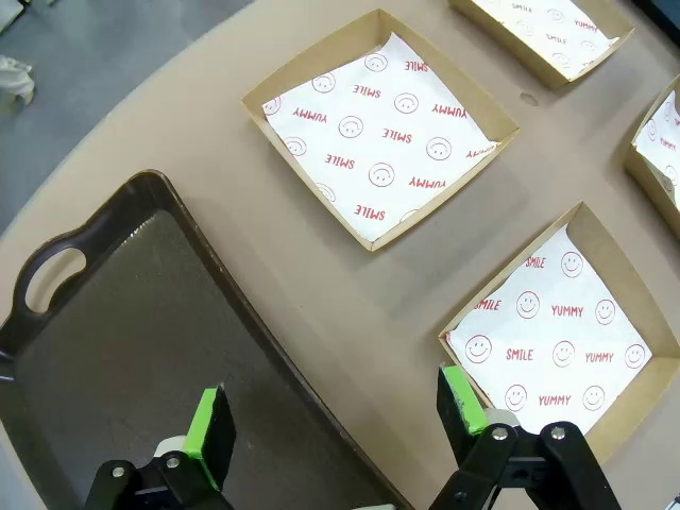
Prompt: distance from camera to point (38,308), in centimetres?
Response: roughly 27 cm

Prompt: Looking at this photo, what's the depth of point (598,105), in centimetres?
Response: roughly 25 cm

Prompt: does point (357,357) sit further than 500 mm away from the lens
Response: no

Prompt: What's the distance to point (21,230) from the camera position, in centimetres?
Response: roughly 29 cm

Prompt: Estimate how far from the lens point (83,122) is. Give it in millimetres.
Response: roughly 790 mm

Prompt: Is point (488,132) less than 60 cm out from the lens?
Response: yes

